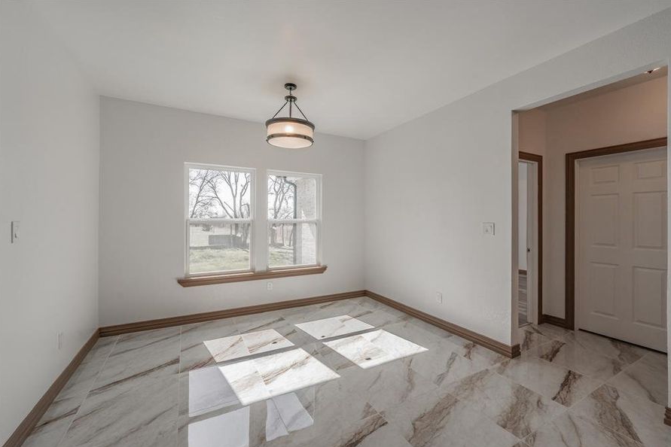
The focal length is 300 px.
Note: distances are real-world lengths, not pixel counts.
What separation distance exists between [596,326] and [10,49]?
555 cm

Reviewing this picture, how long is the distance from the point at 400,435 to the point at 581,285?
10.2ft

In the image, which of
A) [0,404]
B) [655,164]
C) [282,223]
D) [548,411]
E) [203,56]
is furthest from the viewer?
[282,223]

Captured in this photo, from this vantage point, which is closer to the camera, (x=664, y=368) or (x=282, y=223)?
(x=664, y=368)

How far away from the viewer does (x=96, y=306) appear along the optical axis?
3.31m

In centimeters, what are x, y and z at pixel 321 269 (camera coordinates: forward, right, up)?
(470, -21, -71)

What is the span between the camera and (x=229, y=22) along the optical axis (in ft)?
6.99

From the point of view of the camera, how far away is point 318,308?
4.40 meters

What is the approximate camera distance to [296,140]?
299cm

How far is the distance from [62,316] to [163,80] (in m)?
2.29

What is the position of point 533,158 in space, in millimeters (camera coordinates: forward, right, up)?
(3708, 2427, 797)

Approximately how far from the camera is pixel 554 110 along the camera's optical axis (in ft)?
12.4

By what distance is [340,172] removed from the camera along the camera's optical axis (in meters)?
4.91

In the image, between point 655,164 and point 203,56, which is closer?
point 203,56

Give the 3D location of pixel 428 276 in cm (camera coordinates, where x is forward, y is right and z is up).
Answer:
(388, 119, -68)

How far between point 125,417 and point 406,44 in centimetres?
336

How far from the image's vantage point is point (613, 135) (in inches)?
130

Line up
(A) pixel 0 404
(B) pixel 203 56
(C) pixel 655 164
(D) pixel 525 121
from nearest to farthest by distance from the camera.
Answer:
1. (A) pixel 0 404
2. (B) pixel 203 56
3. (C) pixel 655 164
4. (D) pixel 525 121

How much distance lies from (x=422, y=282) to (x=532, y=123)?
7.80ft

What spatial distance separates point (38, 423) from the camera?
195cm

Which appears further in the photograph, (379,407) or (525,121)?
(525,121)

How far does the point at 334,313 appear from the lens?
13.8ft

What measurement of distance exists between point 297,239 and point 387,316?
5.66ft
